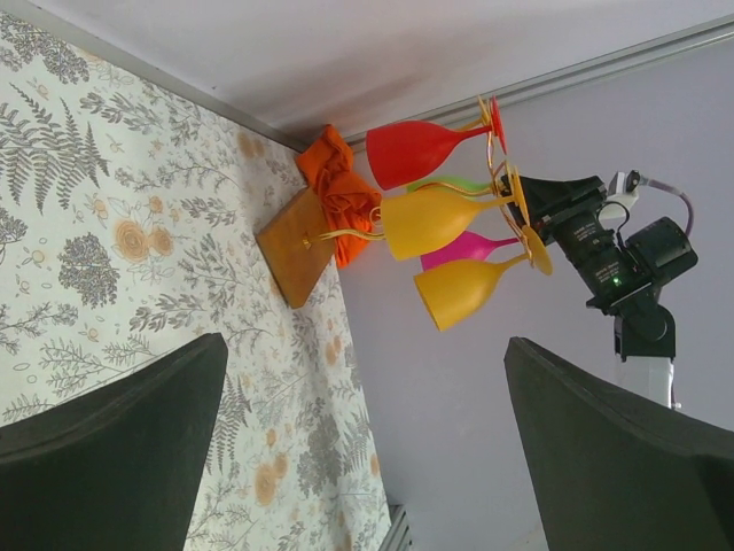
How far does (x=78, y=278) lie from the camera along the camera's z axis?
0.398 meters

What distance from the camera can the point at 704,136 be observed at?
816 mm

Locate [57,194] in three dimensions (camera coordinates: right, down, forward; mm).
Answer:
(-249, -65, 398)

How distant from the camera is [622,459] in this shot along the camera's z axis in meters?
0.080

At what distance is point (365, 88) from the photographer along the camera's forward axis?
0.761 m

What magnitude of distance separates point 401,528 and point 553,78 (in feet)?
2.919

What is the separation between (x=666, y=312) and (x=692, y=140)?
42.4 centimetres

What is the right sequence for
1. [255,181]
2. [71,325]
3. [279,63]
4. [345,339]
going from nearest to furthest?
1. [71,325]
2. [279,63]
3. [255,181]
4. [345,339]

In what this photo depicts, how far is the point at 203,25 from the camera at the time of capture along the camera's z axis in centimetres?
51.5

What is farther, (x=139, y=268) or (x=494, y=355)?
(x=494, y=355)

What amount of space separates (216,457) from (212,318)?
0.147m

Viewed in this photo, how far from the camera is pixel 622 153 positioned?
2.803 ft

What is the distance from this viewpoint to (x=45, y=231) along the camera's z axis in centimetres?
38.0

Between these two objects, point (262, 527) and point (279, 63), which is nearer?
point (262, 527)

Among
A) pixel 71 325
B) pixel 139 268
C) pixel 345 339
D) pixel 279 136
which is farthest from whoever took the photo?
pixel 345 339

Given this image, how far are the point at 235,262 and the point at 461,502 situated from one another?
0.674m

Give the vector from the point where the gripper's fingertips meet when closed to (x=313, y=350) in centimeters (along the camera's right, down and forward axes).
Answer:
(-8.3, 9.7, 62.2)

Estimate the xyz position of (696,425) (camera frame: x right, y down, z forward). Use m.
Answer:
(0.055, 0.025, 0.081)

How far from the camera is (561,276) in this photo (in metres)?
0.886

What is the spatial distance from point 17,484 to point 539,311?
914 millimetres

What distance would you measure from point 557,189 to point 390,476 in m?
0.669

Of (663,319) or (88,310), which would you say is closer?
(88,310)

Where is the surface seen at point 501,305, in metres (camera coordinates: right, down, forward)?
(0.253, 0.057, 0.920)

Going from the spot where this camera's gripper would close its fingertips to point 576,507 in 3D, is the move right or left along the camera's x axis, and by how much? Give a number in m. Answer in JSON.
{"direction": "right", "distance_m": 0.042}

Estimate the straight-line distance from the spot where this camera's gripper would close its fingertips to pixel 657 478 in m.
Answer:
0.090

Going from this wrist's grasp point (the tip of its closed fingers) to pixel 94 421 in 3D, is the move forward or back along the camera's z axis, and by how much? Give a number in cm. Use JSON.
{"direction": "back", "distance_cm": 6.6}

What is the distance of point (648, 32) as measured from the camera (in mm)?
785
